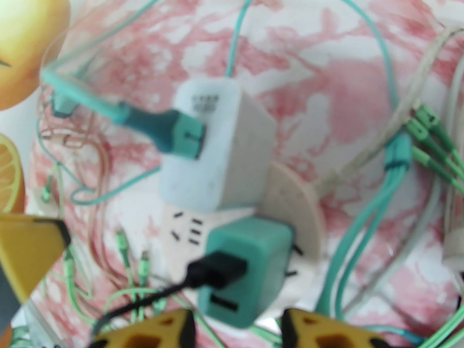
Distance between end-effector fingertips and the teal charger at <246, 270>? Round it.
About 2 centimetres

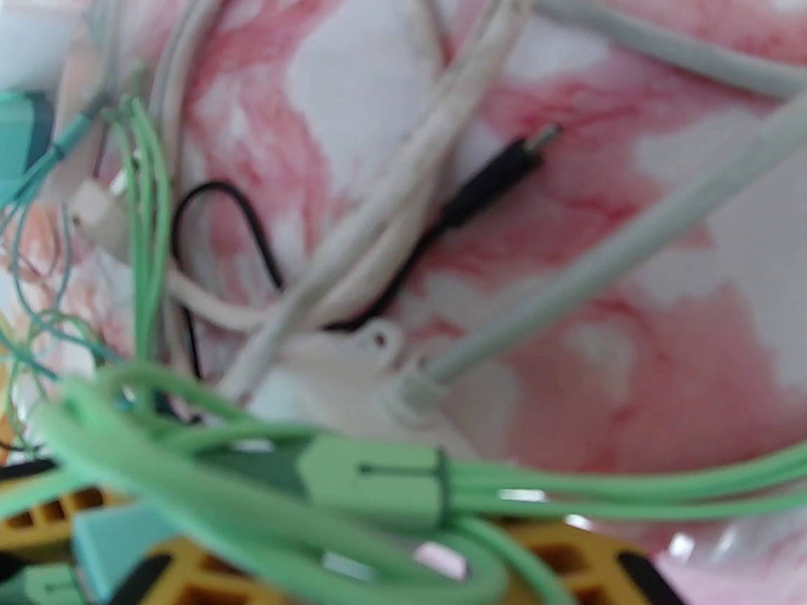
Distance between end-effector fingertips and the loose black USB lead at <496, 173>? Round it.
About 7 centimetres

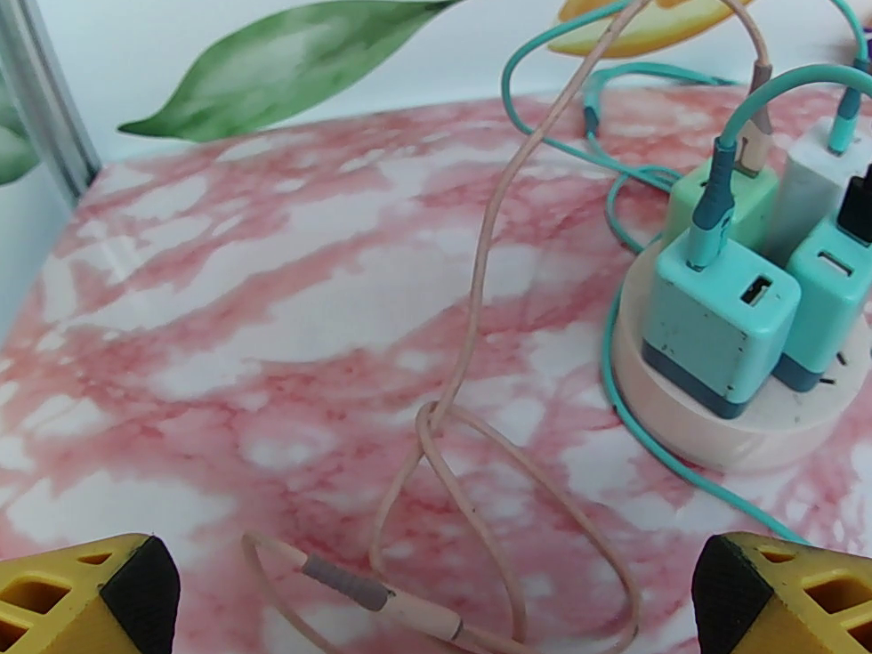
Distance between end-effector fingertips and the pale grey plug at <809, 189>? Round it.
About 17 centimetres

